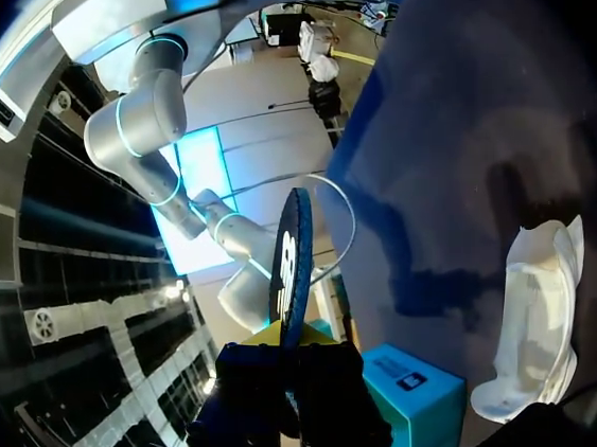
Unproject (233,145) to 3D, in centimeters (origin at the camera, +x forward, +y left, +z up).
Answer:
(217.0, 66.5, 81.7)

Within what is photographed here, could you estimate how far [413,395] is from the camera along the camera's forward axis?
29.4 centimetres

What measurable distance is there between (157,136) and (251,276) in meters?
0.277

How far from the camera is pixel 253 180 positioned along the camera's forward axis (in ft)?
7.076

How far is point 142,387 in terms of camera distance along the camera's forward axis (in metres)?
3.358

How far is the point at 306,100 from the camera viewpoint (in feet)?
7.563

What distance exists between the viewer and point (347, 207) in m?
0.715

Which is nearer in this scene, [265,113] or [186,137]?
[186,137]

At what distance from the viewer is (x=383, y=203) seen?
49.9cm

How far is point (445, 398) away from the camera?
0.805ft

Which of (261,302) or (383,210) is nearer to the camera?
(261,302)

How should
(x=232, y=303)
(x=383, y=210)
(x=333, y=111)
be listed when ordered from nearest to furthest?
(x=232, y=303) < (x=383, y=210) < (x=333, y=111)

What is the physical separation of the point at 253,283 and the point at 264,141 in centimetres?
211.3

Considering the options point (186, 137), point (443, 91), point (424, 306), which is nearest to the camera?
point (443, 91)

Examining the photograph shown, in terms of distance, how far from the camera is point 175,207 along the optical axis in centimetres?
49.6

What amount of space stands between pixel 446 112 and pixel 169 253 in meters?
1.798

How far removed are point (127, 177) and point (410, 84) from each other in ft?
1.802

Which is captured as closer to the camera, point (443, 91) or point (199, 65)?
point (443, 91)

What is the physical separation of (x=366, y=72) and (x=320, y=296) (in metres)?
1.865

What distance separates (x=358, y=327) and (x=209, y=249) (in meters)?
1.238

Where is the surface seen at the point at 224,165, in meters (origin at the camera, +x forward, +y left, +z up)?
(1.539, 0.538, 0.427)

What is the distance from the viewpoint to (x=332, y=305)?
164.3 centimetres

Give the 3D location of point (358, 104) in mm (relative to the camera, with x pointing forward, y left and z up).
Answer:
(466, -144, 284)
